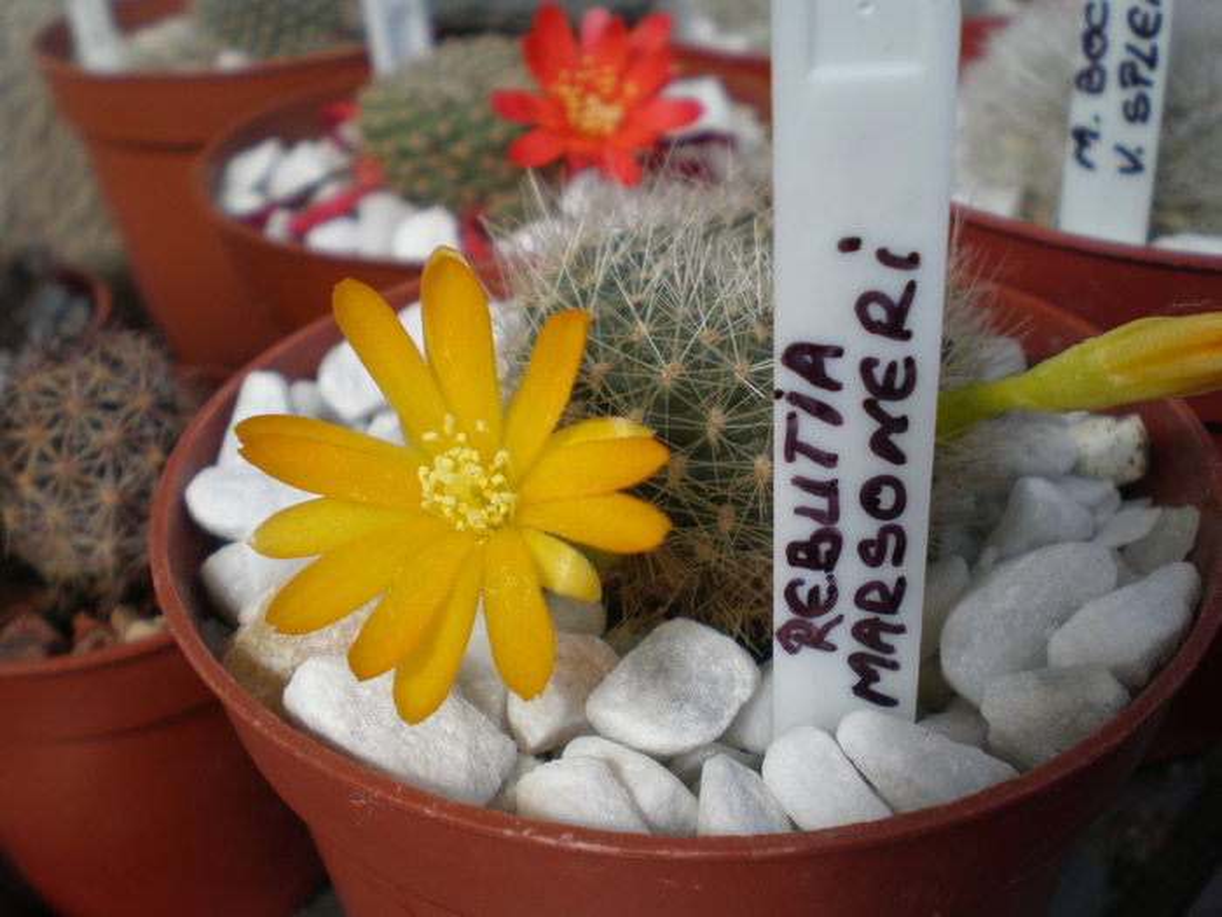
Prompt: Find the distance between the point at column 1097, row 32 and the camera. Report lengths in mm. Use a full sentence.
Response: From the viewpoint of this photo, the point at column 1097, row 32 is 165 millimeters away.

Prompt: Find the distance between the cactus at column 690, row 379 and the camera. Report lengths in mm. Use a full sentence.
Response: From the viewpoint of this photo, the cactus at column 690, row 379 is 137 millimeters away.

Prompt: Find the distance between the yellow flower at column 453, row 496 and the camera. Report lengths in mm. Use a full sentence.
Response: From the viewpoint of this photo, the yellow flower at column 453, row 496 is 130 millimeters away.

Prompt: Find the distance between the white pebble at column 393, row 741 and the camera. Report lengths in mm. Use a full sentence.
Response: From the viewpoint of this photo, the white pebble at column 393, row 741 is 132 millimeters away.

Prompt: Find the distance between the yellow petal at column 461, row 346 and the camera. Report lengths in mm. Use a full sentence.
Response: From the viewpoint of this photo, the yellow petal at column 461, row 346 is 129 millimeters away.

